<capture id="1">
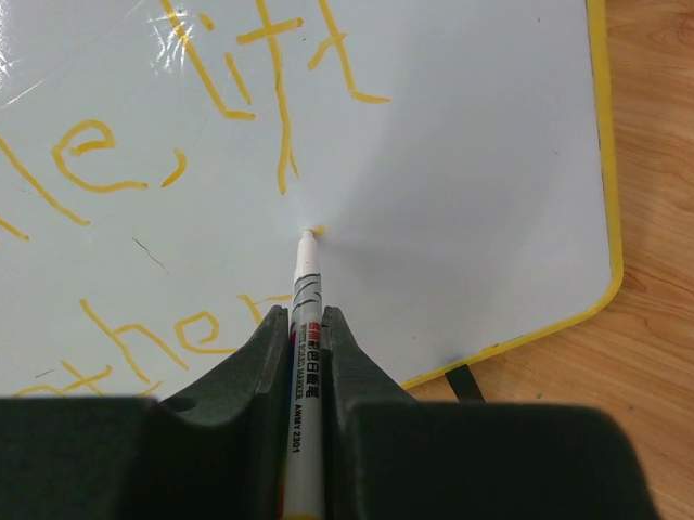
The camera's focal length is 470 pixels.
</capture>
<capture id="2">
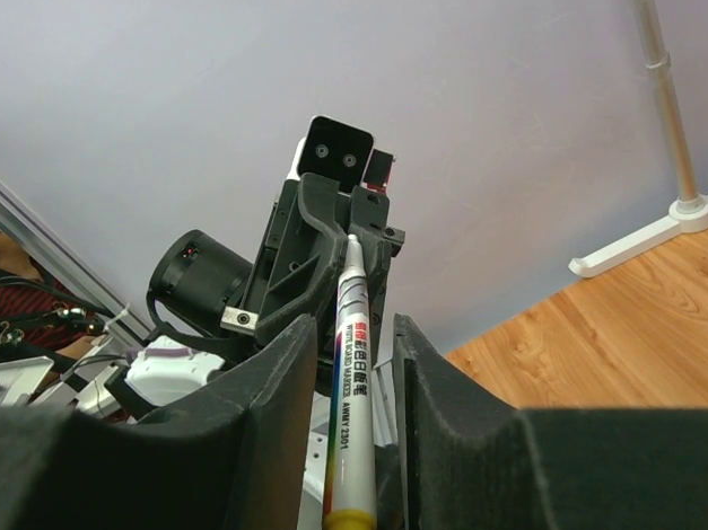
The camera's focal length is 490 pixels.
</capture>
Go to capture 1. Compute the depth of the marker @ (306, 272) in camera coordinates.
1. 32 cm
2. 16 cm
2
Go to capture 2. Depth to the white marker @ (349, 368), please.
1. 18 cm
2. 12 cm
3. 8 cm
2
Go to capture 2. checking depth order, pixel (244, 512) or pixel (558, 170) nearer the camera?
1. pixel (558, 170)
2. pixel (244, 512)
2
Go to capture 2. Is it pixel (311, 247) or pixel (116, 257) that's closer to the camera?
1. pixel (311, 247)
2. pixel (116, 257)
1
